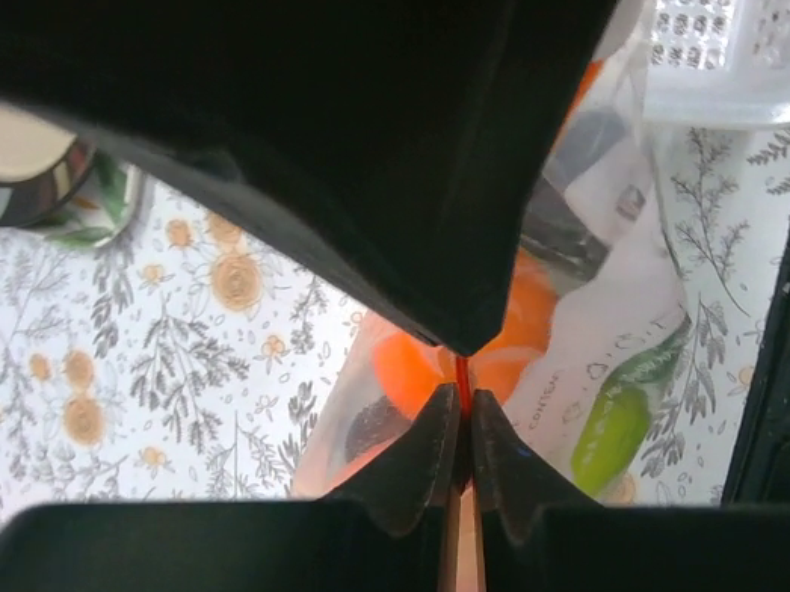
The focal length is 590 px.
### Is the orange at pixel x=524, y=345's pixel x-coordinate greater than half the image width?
yes

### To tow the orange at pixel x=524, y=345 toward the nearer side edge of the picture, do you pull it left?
no

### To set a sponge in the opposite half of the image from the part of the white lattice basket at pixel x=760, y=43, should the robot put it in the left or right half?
left

